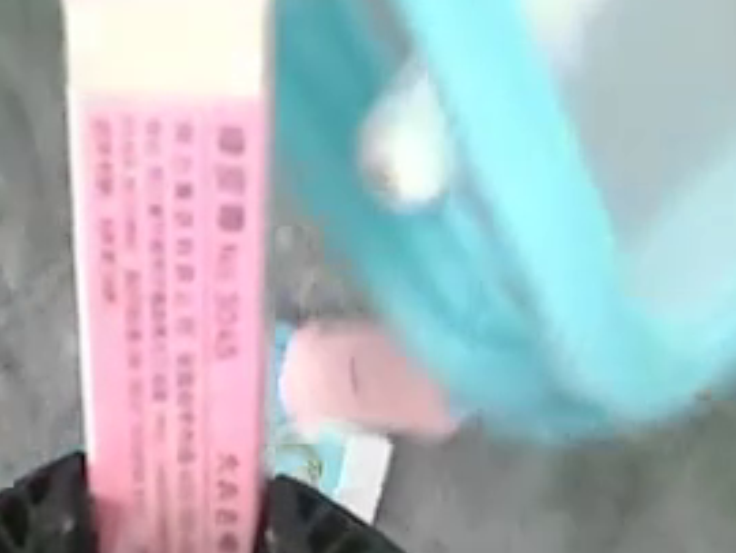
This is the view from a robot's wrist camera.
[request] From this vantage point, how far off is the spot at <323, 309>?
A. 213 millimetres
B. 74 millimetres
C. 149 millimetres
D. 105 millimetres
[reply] A. 213 millimetres
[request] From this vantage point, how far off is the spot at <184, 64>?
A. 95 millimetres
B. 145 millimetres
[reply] A. 95 millimetres
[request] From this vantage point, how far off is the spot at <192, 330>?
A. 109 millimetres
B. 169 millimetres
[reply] A. 109 millimetres
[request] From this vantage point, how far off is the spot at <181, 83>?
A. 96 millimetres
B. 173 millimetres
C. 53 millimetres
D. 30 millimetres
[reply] A. 96 millimetres
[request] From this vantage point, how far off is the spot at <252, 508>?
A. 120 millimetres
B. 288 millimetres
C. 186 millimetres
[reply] A. 120 millimetres
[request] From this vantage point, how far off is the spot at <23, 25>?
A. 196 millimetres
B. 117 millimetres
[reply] A. 196 millimetres
